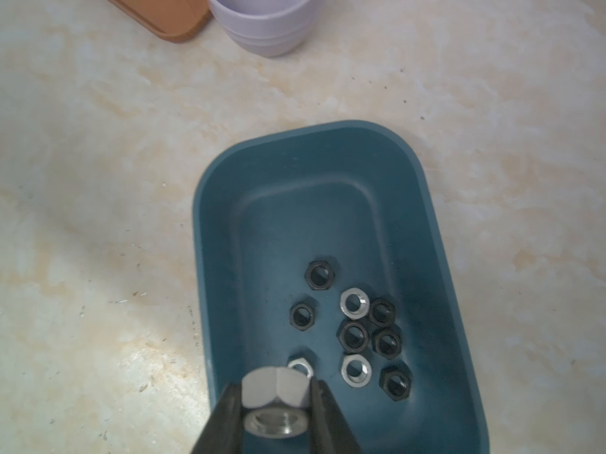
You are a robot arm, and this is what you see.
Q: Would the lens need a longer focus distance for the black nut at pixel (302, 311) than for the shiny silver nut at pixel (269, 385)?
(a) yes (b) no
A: (a) yes
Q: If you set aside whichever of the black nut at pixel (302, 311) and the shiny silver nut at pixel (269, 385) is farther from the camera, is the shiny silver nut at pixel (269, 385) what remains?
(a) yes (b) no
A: (a) yes
